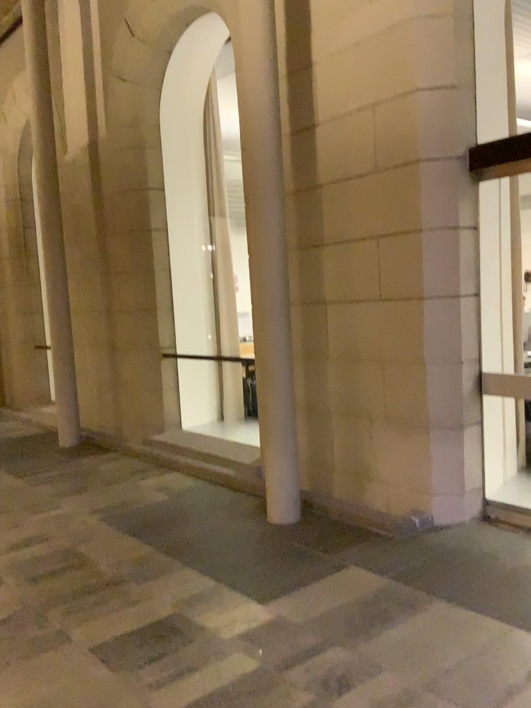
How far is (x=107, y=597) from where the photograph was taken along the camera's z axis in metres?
3.24

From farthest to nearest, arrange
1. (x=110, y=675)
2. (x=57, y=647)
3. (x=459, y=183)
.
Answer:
(x=459, y=183), (x=57, y=647), (x=110, y=675)

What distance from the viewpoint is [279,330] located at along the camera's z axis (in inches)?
161

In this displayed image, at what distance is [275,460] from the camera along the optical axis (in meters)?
4.12

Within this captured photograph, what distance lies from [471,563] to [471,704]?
1210 millimetres

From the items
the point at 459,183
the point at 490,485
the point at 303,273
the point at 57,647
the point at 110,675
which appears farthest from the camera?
the point at 303,273

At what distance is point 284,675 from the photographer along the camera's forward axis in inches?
97.7

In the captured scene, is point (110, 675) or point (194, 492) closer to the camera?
point (110, 675)

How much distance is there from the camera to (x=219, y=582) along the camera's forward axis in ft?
10.9

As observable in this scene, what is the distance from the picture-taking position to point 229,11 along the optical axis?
409 centimetres

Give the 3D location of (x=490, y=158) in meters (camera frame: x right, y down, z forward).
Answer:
(1.28, -1.11, 3.75)

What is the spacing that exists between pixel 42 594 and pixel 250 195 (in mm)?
2509

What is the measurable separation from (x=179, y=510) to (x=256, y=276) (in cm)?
167

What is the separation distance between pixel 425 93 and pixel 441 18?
41 cm

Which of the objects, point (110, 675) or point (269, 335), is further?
point (269, 335)

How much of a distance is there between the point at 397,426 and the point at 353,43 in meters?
2.38

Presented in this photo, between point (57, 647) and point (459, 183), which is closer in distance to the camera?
point (57, 647)

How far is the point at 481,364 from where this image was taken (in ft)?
13.4

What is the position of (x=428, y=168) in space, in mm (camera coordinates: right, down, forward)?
(931, -1063, 3779)

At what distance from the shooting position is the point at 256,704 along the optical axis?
7.62ft

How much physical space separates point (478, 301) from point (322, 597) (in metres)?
1.99

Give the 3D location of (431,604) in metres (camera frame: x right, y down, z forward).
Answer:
(0.75, 1.13, 2.97)

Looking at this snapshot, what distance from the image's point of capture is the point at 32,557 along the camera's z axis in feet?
12.6
